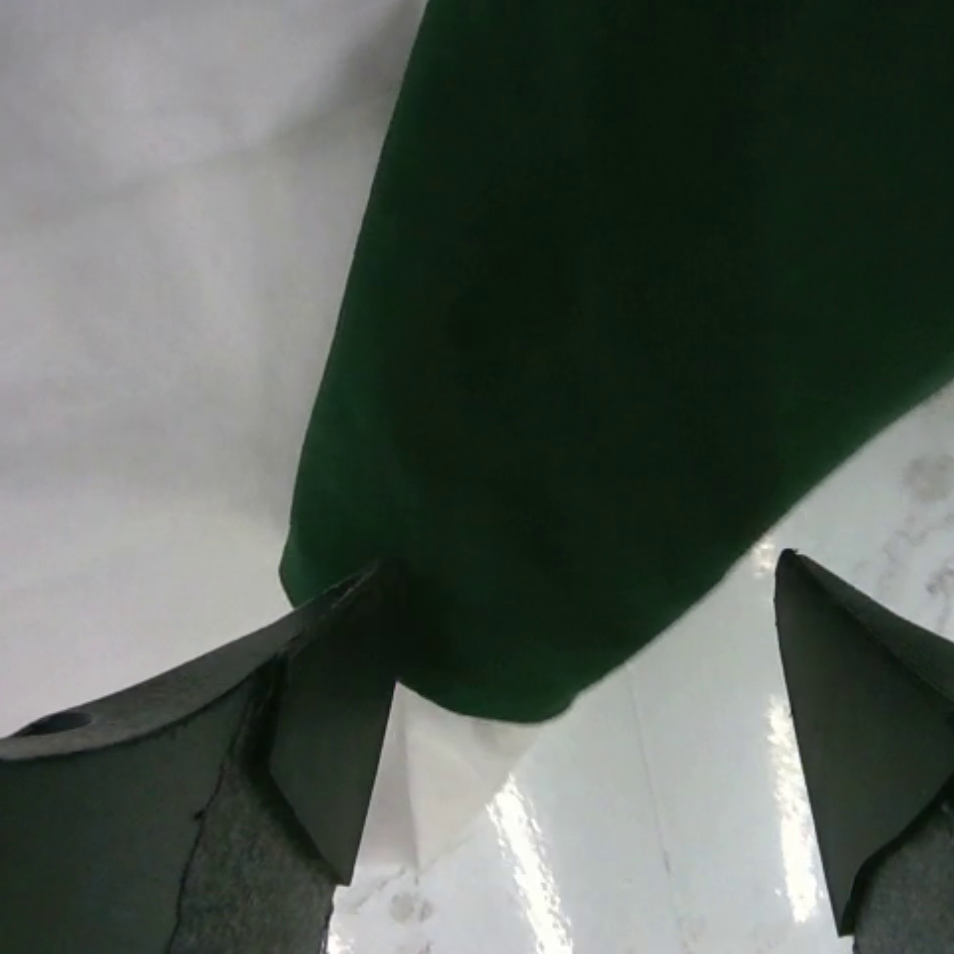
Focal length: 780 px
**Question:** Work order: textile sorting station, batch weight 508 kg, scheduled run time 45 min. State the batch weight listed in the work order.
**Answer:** 508 kg

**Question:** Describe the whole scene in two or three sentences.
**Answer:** Two dark, pointed gripper fingers reach in from the lower corners, with the left one overlapping a dark green, cloth-like item. Soft white material fills the left side of the view. Beneath them is a glossy white surface with bright reflections and some grey marks.

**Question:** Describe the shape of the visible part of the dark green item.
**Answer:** It narrows downward to a blunt, rounded end.

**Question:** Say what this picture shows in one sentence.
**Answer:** A close-up view past two dark gripper fingers shows a dark green item that looks like fabric, lying beside white material on a shiny white surface.

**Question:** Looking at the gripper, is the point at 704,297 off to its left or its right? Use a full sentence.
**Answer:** Relative to my fingers, the point at 704,297 is on my right.

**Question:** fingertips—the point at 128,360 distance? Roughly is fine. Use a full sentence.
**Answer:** The distance from the fingertips to the point at 128,360 is 109 mm.

